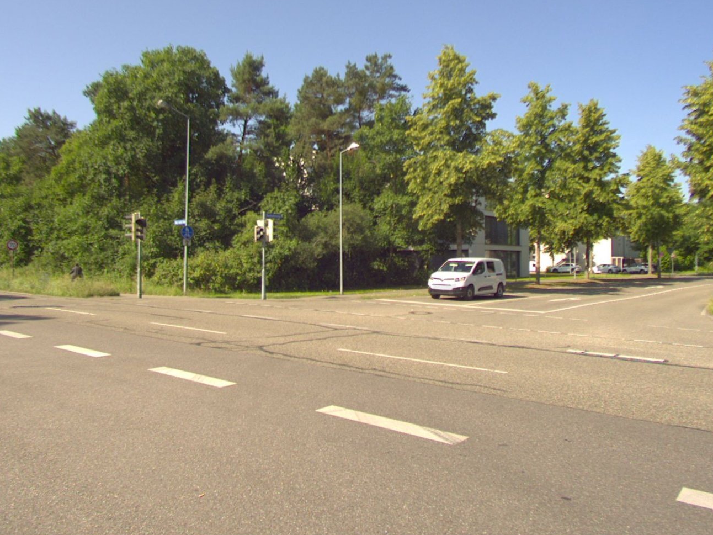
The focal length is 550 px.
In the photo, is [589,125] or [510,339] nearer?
[510,339]

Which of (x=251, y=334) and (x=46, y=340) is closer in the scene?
(x=46, y=340)

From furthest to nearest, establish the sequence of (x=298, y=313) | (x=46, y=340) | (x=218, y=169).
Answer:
(x=218, y=169)
(x=298, y=313)
(x=46, y=340)

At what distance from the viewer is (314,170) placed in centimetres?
4814

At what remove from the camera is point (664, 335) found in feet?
44.1

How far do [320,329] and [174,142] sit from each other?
25.7m

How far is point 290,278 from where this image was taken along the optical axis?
29297mm

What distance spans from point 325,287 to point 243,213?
7.33 m

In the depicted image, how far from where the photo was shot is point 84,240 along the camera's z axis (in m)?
33.7

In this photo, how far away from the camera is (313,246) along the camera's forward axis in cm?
2941

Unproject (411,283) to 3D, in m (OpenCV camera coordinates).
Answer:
(3.58, 1.01, 36.47)

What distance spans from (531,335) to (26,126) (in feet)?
155

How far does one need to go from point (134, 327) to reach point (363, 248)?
22.5 m

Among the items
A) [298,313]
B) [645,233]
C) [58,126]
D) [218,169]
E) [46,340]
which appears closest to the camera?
[46,340]

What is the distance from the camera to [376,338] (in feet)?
37.0

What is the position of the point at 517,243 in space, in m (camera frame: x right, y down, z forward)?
(16.77, -2.47, 58.99)

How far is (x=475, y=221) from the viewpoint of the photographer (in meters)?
31.5

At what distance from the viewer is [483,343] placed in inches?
428

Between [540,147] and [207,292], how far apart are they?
25.0 metres

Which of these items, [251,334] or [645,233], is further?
[645,233]

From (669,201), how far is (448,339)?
5245cm

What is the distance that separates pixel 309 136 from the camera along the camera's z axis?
142ft

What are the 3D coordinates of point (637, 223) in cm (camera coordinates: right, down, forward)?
(2807, -439, 5733)
